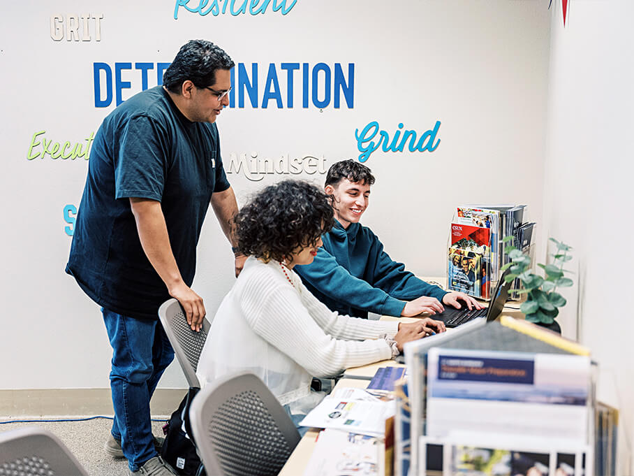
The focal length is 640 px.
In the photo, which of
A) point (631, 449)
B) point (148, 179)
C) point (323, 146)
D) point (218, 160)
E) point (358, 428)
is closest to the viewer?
point (631, 449)

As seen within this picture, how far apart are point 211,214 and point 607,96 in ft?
6.70

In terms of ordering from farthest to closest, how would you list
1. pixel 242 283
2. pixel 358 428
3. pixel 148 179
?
pixel 148 179
pixel 242 283
pixel 358 428

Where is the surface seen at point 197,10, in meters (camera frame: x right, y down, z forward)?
(-0.54, -1.03, 2.89)

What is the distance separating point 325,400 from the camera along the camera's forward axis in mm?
1540

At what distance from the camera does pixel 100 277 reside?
2.32m

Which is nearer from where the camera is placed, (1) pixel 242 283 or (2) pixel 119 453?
(1) pixel 242 283

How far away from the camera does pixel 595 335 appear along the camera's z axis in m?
1.36

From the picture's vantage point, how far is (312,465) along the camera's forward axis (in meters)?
1.21

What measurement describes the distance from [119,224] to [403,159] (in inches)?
52.6

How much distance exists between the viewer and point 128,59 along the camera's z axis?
292 centimetres

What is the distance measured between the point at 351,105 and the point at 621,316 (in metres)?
1.97

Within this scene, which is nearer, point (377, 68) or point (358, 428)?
point (358, 428)

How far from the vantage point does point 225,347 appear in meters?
1.73

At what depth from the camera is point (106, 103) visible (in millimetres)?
2949

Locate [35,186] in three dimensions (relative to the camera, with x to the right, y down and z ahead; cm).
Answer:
(-133, -24, 302)

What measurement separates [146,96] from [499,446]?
1.77 metres

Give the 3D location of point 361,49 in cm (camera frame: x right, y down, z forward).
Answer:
(20, -85, 288)

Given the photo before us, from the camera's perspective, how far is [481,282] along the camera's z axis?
7.89 ft

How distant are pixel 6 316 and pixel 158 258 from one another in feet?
4.56

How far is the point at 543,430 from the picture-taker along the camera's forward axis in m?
0.82

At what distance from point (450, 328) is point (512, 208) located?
1.98 ft

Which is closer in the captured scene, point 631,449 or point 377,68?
point 631,449
